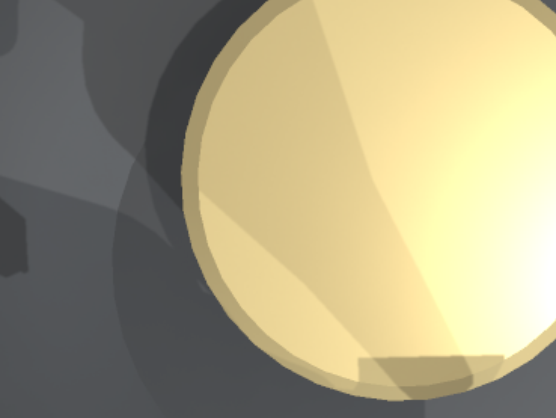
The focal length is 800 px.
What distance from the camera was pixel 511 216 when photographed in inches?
5.72

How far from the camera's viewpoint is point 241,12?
184mm

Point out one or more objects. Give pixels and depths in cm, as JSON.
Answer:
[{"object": "can", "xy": [403, 177], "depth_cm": 14.7}]

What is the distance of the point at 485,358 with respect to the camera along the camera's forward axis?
0.484ft

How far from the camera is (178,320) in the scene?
192 mm

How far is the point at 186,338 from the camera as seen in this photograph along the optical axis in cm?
19.2

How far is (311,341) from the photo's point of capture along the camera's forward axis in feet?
0.495

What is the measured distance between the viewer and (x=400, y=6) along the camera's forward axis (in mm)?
145
